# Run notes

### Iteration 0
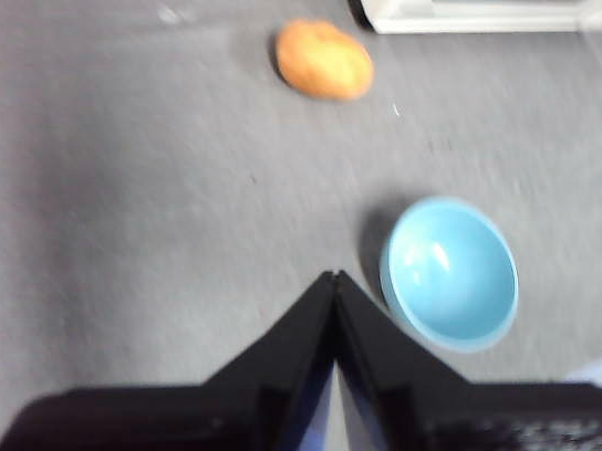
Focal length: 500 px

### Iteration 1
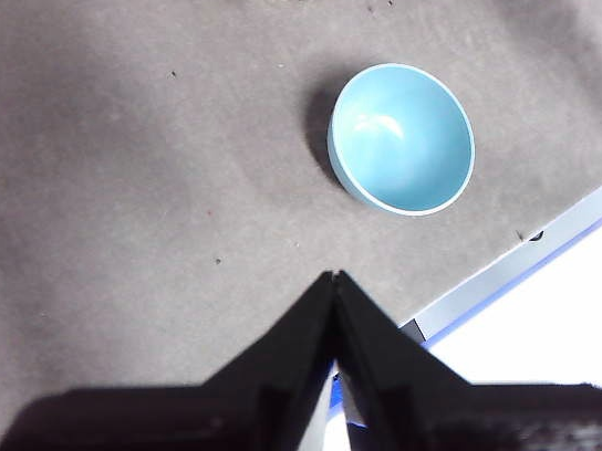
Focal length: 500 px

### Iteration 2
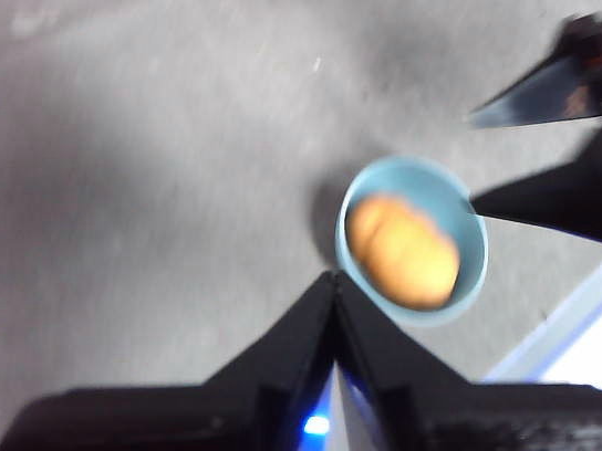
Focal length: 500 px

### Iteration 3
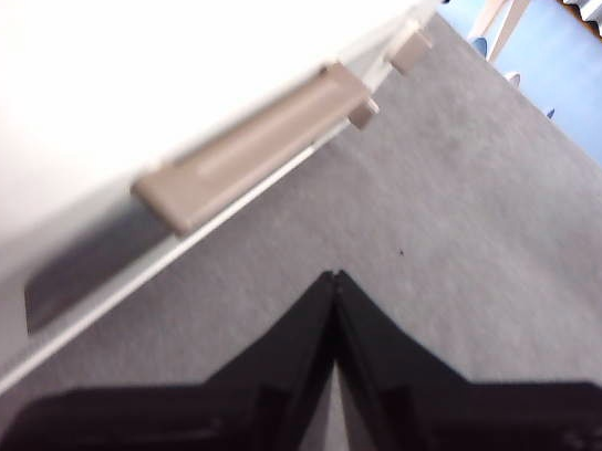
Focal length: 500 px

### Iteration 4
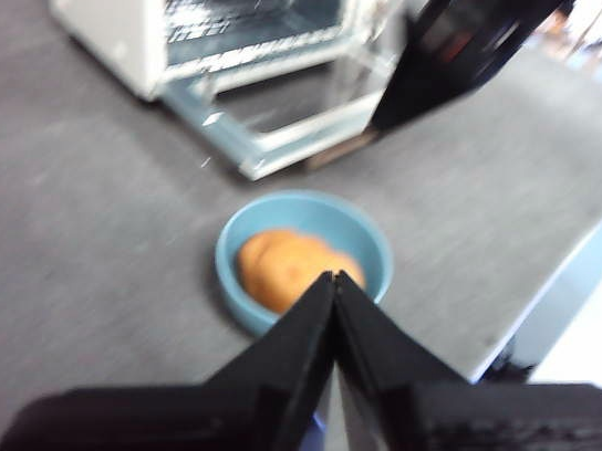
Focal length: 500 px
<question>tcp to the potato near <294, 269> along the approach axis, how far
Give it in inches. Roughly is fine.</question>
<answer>7 inches</answer>
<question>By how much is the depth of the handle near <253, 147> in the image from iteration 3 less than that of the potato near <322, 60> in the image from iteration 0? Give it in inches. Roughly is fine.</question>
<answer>9 inches</answer>
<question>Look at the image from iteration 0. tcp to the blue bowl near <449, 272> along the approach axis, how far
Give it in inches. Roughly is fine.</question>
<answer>11 inches</answer>
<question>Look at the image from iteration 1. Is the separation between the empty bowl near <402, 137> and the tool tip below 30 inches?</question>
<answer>yes</answer>
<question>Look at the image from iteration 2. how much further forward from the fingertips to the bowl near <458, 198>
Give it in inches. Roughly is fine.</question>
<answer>10 inches</answer>
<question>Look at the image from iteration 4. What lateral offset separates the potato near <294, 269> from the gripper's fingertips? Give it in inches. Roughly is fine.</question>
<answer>left by 1 inch</answer>
